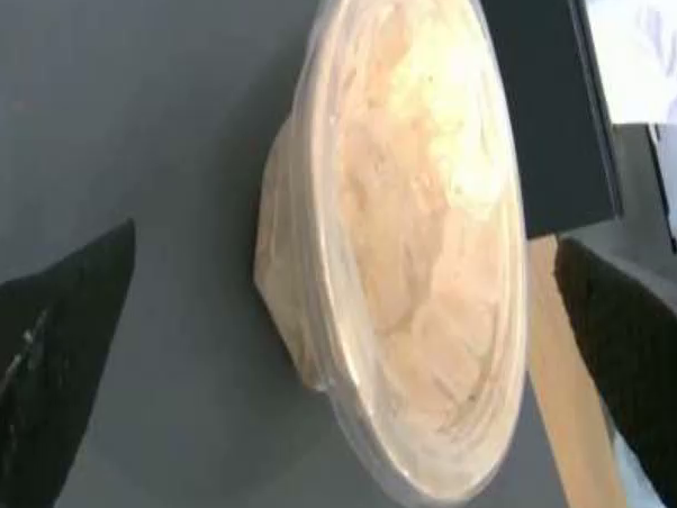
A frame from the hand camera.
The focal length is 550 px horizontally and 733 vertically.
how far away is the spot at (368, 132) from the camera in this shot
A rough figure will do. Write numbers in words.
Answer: ten inches
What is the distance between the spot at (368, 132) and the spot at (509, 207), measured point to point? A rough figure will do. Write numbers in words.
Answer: four inches
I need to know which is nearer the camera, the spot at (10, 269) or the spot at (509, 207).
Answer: the spot at (10, 269)
